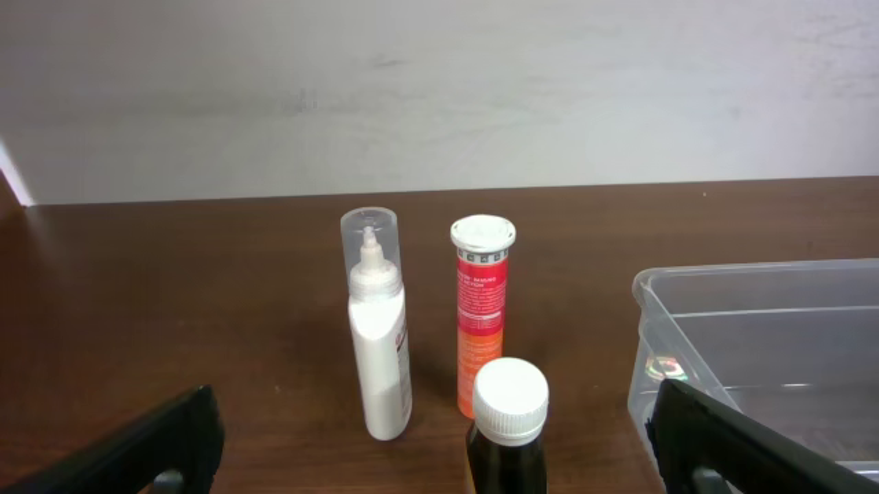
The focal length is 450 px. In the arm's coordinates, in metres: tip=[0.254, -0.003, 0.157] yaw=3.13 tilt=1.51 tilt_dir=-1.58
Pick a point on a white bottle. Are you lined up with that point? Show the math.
White bottle: pixel (377, 302)
Where the gripper would land if it went straight down: below the image
Offset right in the image ≈ -0.036 m
Offset up in the image ≈ 0.131 m
Image right, in the arm's axes = (cos(yaw), sin(yaw)) = (cos(3.13), sin(3.13)) = (-1.000, 0.012)
Image up, in the arm's axes = (-sin(yaw), cos(yaw)) = (-0.012, -1.000)
Move = offset right · image right + offset up · image up = -0.036 · (-1.000, 0.012) + 0.131 · (-0.012, -1.000) = (0.034, -0.131) m
Target = tip + move = (0.254, -0.003) + (0.034, -0.131) = (0.288, -0.134) m
Length of the move = √(0.034² + (-0.131)²) = 0.135 m
Lined up (within 0.02 m)? 0.135 ≥ 0.02, so no
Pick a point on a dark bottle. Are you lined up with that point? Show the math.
Dark bottle: pixel (511, 390)
Where the gripper would land if it went straight down: below the image
Offset right in the image ≈ 0.027 m
Offset up in the image ≈ 0.059 m
Image right, in the arm's axes = (cos(yaw), sin(yaw)) = (cos(3.13), sin(3.13)) = (-1.000, 0.012)
Image up, in the arm's axes = (-sin(yaw), cos(yaw)) = (-0.012, -1.000)
Move = offset right · image right + offset up · image up = 0.027 · (-1.000, 0.012) + 0.059 · (-0.012, -1.000) = (-0.028, -0.059) m
Target = tip + move = (0.254, -0.003) + (-0.028, -0.059) = (0.226, -0.062) m
Length of the move = √((-0.028)² + (-0.059)²) = 0.065 m
Lined up (within 0.02 m)? 0.065 ≥ 0.02, so no
